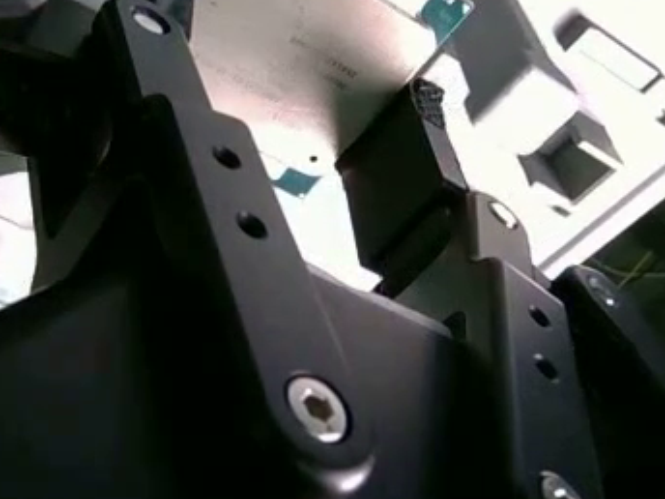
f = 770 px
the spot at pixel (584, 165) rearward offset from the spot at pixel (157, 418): 14.4 in.
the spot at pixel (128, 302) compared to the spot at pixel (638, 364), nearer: The spot at pixel (128, 302).
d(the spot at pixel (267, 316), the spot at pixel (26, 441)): 1.0 in.
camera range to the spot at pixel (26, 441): 2.4 in.
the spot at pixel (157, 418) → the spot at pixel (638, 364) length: 3.0 in.
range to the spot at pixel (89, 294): 3.0 in.
